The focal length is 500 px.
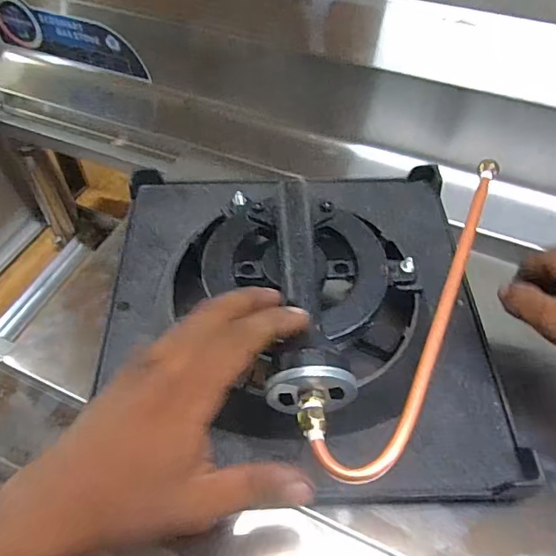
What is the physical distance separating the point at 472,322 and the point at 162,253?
26.7 cm

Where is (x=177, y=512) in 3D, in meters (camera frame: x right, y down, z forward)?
(-0.047, 0.108, 0.231)

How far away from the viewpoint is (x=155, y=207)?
46.9 centimetres

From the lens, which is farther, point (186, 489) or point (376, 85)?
point (376, 85)

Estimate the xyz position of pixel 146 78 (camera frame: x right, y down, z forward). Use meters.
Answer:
(-0.163, -0.247, 0.607)

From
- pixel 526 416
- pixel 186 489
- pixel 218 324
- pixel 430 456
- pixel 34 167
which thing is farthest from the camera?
pixel 34 167

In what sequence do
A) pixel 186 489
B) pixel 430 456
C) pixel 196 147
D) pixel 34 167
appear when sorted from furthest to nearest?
1. pixel 34 167
2. pixel 196 147
3. pixel 430 456
4. pixel 186 489

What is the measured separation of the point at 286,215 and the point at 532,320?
0.174m

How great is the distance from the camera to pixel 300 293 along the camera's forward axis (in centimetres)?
31.5

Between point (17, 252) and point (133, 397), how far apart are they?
0.705 metres

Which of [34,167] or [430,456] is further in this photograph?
[34,167]

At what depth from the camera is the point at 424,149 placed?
0.599m

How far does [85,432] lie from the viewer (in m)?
0.245

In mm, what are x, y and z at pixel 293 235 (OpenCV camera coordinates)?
(11, -29, 340)

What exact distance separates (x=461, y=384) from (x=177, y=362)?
0.218 meters

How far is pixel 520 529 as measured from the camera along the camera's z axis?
0.327 meters

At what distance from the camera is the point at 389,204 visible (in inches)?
18.85

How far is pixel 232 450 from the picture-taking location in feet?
1.092

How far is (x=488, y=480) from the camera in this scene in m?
0.322

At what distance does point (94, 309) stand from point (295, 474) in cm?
25.0

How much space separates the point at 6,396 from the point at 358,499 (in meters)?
0.267

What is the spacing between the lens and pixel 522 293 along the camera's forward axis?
1.085ft
